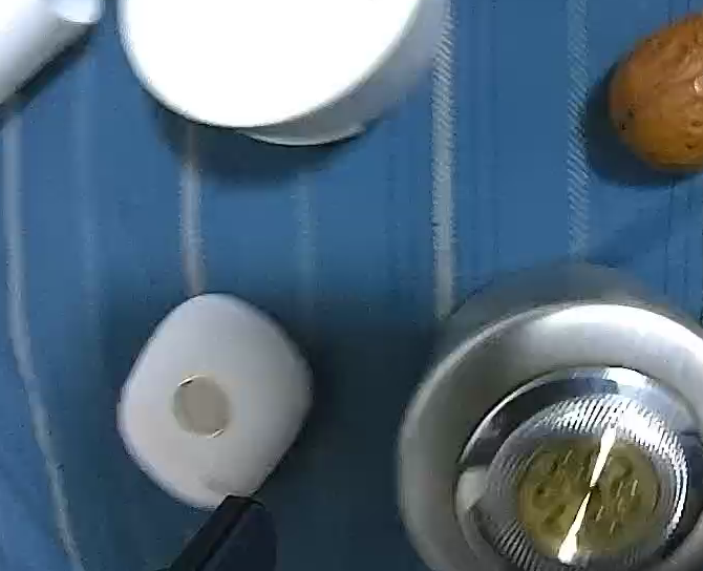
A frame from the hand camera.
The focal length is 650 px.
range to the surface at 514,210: 13.5 centimetres.
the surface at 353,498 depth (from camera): 15.7 centimetres.
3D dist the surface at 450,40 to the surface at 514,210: 4.0 centimetres.
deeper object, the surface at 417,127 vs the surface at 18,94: The surface at 18,94.
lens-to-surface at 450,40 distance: 13.3 centimetres.
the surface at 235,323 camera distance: 15.0 centimetres.
